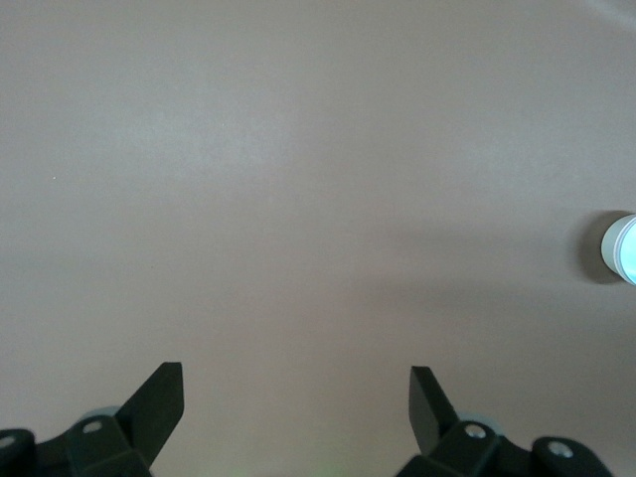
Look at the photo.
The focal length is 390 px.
[request] From this vantage point, how far off is the point at 7,136?
[reply] around 0.600 meters
[request] Along the viewing direction, how far away is the point at 57,260?
[reply] around 0.629 meters
[request] From the viewpoint of this shot, is the point at 98,53 under 0.3 meters away?
[reply] no
[request] What's the z-distance of the point at 405,150 from the camera?
[reply] around 0.598 meters
[request] What distance separates the point at 49,379 from the camera?
[reply] around 0.659 meters
[request] Give me the depth of the point at 563,365.
[reply] around 0.644 meters
